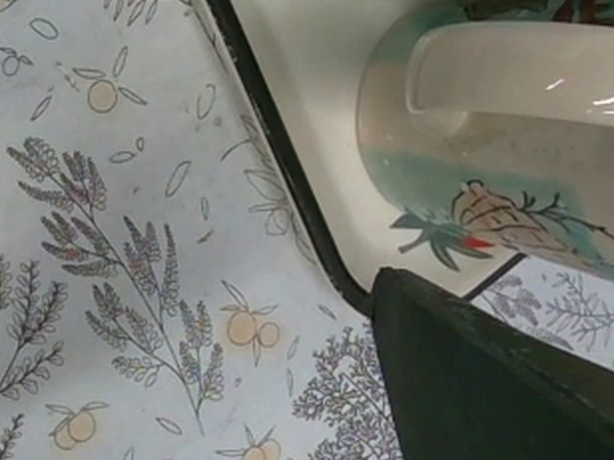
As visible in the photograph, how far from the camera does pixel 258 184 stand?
10.85 inches

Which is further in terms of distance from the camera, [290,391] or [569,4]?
[290,391]

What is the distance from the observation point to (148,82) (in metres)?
0.247

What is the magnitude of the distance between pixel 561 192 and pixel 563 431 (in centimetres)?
14.1

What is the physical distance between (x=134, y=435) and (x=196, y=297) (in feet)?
0.153

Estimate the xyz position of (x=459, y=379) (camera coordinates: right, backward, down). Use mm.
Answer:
(19, -117, 19)

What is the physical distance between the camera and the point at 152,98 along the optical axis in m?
0.249

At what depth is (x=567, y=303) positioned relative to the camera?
37.1 cm

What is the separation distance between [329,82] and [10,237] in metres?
0.113

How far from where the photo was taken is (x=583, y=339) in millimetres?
381

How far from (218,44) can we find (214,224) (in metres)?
0.055

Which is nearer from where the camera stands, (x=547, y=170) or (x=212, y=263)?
(x=547, y=170)

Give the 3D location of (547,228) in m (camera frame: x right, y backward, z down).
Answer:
(0.060, -0.237, -0.001)

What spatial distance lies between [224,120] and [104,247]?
54 millimetres

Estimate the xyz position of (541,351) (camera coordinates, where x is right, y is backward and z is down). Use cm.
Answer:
(2.7, -11.2, 1.4)

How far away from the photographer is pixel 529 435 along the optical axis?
98 millimetres

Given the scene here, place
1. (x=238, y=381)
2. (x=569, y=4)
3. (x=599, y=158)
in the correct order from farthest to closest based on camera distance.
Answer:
(x=238, y=381), (x=569, y=4), (x=599, y=158)

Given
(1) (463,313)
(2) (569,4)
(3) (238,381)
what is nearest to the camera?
(1) (463,313)

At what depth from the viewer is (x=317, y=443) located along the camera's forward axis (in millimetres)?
309

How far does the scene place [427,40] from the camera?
189 mm

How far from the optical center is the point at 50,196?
236mm

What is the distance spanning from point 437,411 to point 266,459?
0.183 meters

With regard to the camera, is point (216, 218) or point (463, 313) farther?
point (216, 218)
